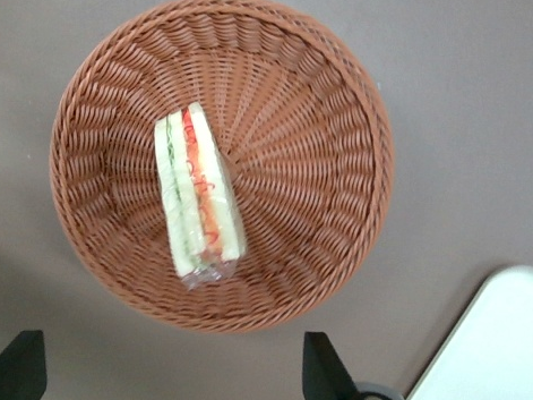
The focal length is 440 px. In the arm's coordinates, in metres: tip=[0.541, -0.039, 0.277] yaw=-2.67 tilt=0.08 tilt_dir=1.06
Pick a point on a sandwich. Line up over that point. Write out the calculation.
Sandwich: pixel (199, 196)
Where the gripper would land: (207, 222)
Error right in the picture: about -0.007 m
Error up in the picture: about 0.017 m
Picture right, in the arm's axes = (cos(yaw), sin(yaw)) = (cos(-2.67), sin(-2.67)) = (-0.891, -0.454)
Picture up, in the arm's axes = (-sin(yaw), cos(yaw)) = (0.454, -0.891)
Move = error right * picture right + error up * picture up = -0.007 * (-0.891, -0.454) + 0.017 * (0.454, -0.891) = (0.014, -0.012) m
New position = tip + move = (0.541, -0.039) + (0.014, -0.012) = (0.555, -0.051) m
Distance to move = sqrt(0.014^2 + (-0.012)^2) = 0.018 m
Lined up before the move (within 0.02 m)? 0.018 < 0.02, so yes
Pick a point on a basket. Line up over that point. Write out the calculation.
Basket: pixel (320, 122)
Where the gripper would land: (207, 222)
Error right in the picture: about 0.098 m
Error up in the picture: about 0.068 m
Picture right, in the arm's axes = (cos(yaw), sin(yaw)) = (cos(-2.67), sin(-2.67)) = (-0.891, -0.454)
Picture up, in the arm's axes = (-sin(yaw), cos(yaw)) = (0.454, -0.891)
Move = error right * picture right + error up * picture up = 0.098 * (-0.891, -0.454) + 0.068 * (0.454, -0.891) = (-0.056, -0.105) m
New position = tip + move = (0.541, -0.039) + (-0.056, -0.105) = (0.485, -0.144) m
Distance to move = sqrt((-0.056)^2 + (-0.105)^2) = 0.119 m
Lined up before the move (within 0.02 m)? 0.119 >= 0.02, so no
